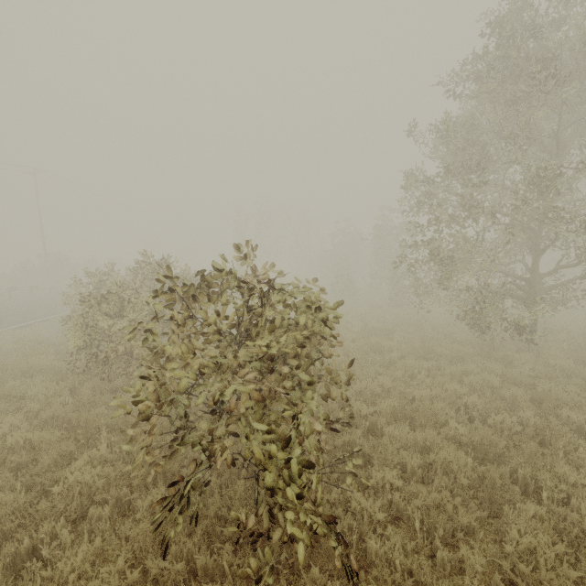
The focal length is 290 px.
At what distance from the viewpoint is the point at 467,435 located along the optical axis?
554cm

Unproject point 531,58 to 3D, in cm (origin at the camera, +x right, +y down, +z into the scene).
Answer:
(622, -612, 764)

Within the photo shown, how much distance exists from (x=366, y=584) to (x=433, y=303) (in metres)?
10.8

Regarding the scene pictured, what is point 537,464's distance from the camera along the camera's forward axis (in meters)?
4.77

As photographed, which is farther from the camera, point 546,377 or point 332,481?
point 546,377

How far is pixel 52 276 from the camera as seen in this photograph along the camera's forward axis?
33438 mm

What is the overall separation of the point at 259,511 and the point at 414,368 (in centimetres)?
729

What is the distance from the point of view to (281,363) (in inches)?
140

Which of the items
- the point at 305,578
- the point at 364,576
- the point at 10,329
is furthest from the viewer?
the point at 10,329

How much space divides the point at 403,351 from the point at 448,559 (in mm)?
6793

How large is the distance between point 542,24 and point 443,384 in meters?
10.2

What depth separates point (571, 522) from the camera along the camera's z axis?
3.98m

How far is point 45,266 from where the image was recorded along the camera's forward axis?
31.5 metres

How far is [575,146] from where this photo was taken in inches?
452

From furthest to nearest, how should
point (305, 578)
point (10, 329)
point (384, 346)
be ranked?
1. point (10, 329)
2. point (384, 346)
3. point (305, 578)

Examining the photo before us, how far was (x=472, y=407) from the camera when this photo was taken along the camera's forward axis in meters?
6.74

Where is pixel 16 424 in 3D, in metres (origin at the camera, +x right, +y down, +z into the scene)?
(-5.57, 2.65, 5.91)

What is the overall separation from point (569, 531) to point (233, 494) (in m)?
4.62

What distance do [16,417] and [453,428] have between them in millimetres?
9013

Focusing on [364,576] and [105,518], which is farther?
[105,518]

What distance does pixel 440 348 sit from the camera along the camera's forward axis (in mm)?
10469

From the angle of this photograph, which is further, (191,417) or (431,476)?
(191,417)
